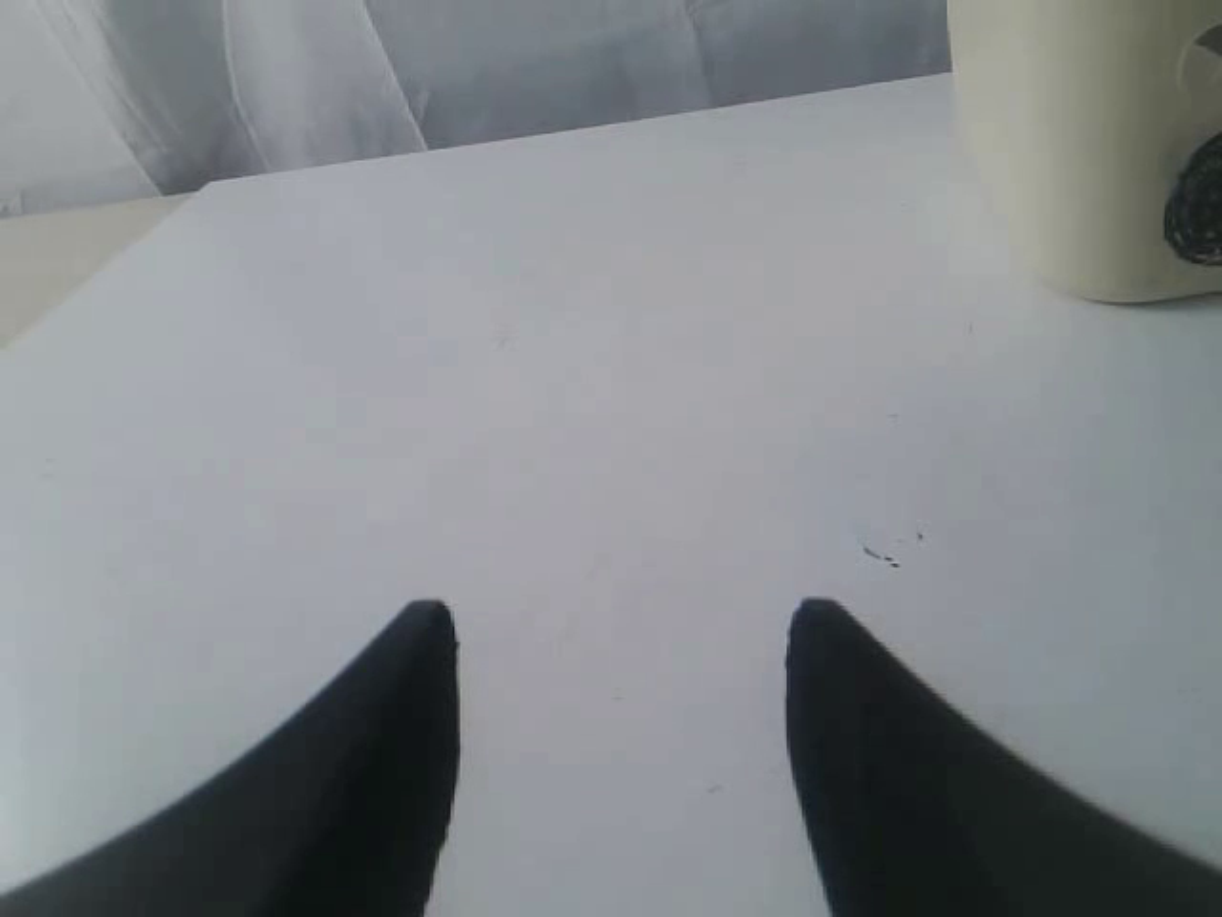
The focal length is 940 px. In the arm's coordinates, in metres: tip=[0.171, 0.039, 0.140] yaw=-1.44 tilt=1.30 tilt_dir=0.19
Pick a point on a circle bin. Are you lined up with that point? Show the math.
Circle bin: at (1089, 155)
Spot straight below the gripper: below the picture
Offset right in the picture ≈ 0.168 m
Offset up in the picture ≈ 0.266 m
Picture right, in the arm's axes = (cos(yaw), sin(yaw)) = (cos(-1.44), sin(-1.44)) = (0.130, -0.991)
Picture up, in the arm's axes = (-sin(yaw), cos(yaw)) = (0.991, 0.130)
Move = offset right * picture right + offset up * picture up = 0.168 * (0.130, -0.991) + 0.266 * (0.991, 0.130) = (0.285, -0.132) m
New position = tip + move = (0.171, 0.039) + (0.285, -0.132) = (0.456, -0.093) m
Length of the move = sqrt(0.285^2 + (-0.132)^2) = 0.314 m
Lined up (within 0.02 m)? 0.314 >= 0.02, so no
